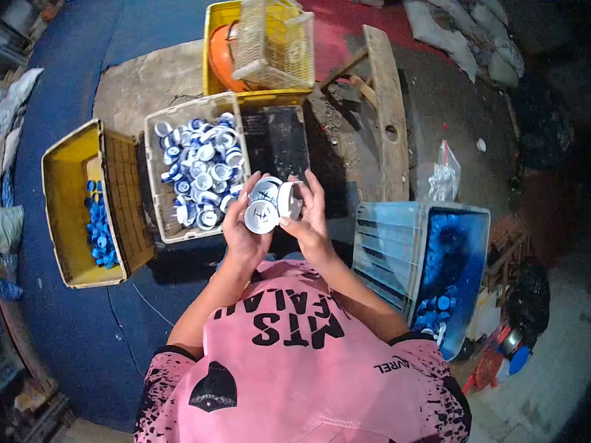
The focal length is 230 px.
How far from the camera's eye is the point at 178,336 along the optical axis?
335 mm

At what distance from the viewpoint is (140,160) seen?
0.820 meters

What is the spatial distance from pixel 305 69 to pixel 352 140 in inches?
30.45

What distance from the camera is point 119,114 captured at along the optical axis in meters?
1.096

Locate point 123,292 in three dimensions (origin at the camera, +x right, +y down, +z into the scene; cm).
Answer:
(-125.2, 52.6, 124.4)

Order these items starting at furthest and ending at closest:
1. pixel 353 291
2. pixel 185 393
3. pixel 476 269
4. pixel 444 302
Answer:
pixel 444 302 > pixel 476 269 > pixel 353 291 > pixel 185 393

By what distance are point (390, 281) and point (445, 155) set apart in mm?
1522

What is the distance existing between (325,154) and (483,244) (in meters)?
1.086

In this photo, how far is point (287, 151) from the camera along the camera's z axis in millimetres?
877

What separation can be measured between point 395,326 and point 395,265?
0.914 ft

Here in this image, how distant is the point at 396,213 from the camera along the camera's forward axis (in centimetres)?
63.3

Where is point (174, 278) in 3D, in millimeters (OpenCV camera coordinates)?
(-829, 398, 1369)

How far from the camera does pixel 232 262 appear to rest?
1.220ft

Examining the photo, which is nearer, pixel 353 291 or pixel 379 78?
pixel 353 291

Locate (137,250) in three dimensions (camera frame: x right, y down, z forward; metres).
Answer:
(-0.624, 0.114, 0.737)

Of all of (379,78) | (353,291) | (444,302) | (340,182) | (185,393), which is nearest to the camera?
(185,393)

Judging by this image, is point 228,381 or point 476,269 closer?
point 228,381

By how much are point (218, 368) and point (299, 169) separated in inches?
31.03

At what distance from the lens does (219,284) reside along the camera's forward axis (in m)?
0.370

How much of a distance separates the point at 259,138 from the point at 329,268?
68.0 centimetres

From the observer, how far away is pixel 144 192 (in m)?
0.834

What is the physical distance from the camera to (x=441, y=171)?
1.516 meters

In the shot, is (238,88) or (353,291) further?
(238,88)
